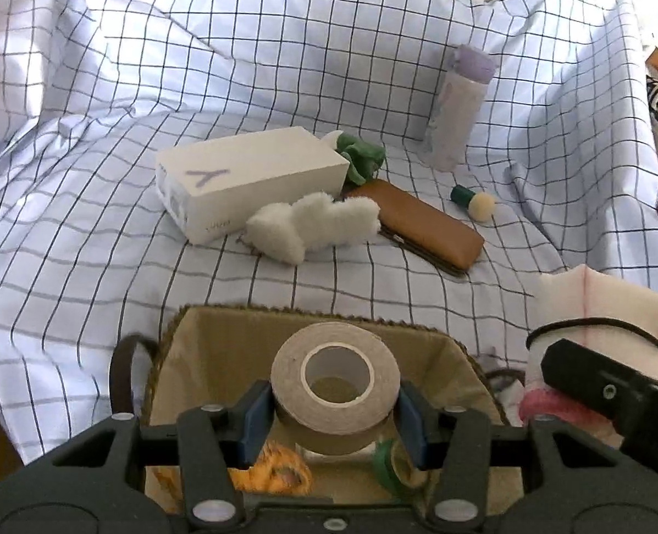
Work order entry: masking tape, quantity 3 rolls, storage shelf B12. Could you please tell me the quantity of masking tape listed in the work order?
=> The work order lists 3 rolls of masking tape.
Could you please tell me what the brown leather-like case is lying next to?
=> It is lying next to a fluffy white object and a white box.
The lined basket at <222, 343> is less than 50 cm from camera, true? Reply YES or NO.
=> YES
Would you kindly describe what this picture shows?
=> A black gripper holds a roll of tape above a fabric-lined basket, with a white box, a brown case, a fluffy white object and a bottle on a checked cloth behind it.
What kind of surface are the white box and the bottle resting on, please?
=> They are resting on a white cloth with a dark grid pattern.
